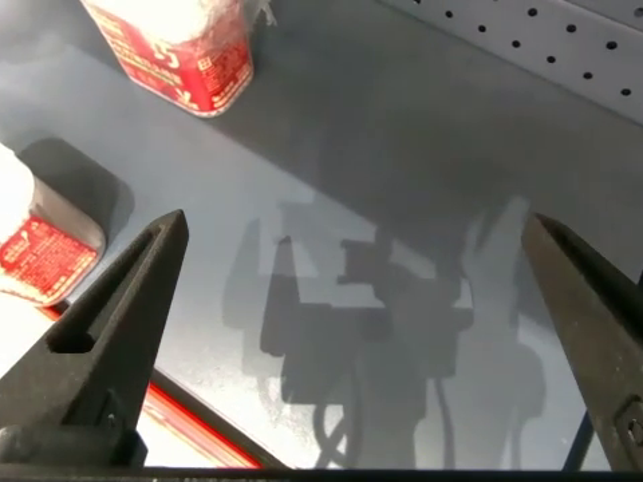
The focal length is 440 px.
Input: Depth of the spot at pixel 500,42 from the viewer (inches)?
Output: Approx. 11.4 in.
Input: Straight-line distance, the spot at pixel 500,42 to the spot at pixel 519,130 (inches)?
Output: Approx. 2.5 in.
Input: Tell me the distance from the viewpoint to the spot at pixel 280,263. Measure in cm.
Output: Approx. 24.9 cm.
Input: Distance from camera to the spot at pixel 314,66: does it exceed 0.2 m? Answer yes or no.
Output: Yes.
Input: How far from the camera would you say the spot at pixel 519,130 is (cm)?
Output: Approx. 28.0 cm.
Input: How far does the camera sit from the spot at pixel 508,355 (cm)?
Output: Approx. 23.3 cm.
